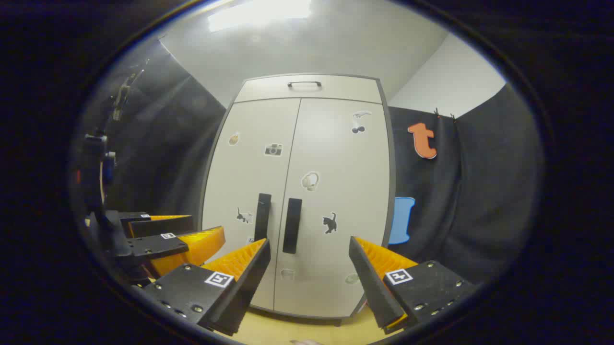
Query: If I'm looking through this camera, how far away is the surface at 348,161? Answer in centimeters.
Result: Estimated at 35.5 centimeters.
Query: What is the distance between the camera and the shoe cabinet at 297,201? Answer in centimeters.
Result: Estimated at 32.0 centimeters.
Query: How far away does the surface at 283,103 sit from the point where this was shot? Answer in centimeters.
Result: Close to 42.8 centimeters.
Query: The surface at 393,205 closer than 14 centimeters to the lens? (yes/no)
Result: no
Query: What distance separates the surface at 380,105 from the camera? Answer in centimeters.
Result: It's about 37.9 centimeters away.
